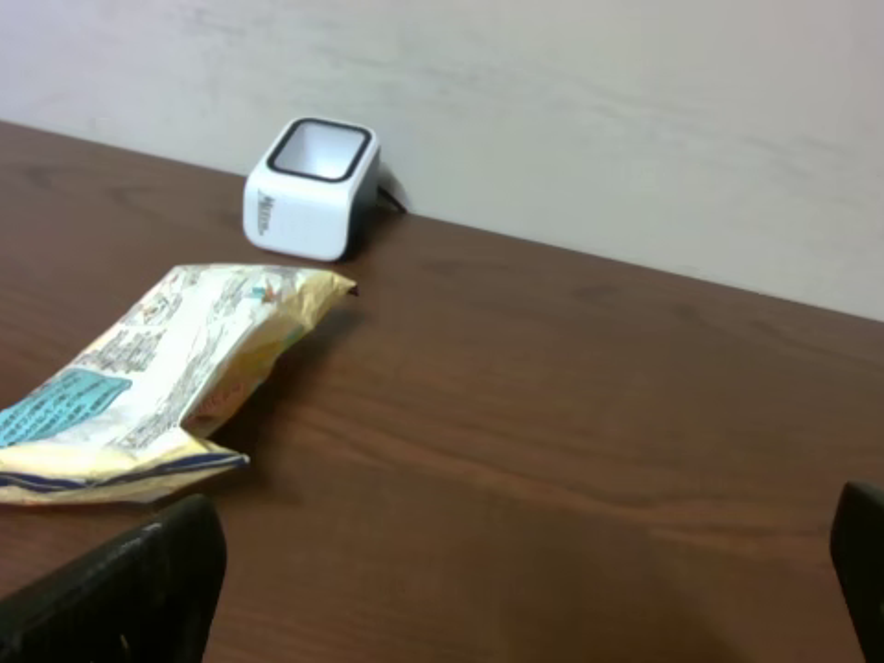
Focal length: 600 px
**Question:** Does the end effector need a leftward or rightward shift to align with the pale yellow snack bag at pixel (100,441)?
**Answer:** That's left.

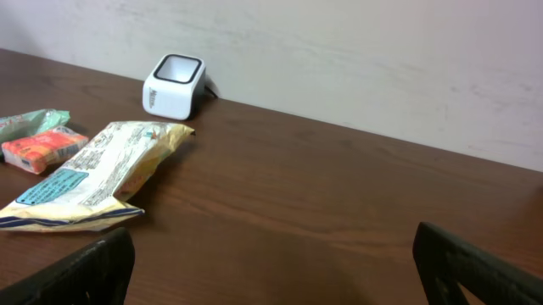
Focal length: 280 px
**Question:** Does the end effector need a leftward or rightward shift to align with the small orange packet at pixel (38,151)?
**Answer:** That's left.

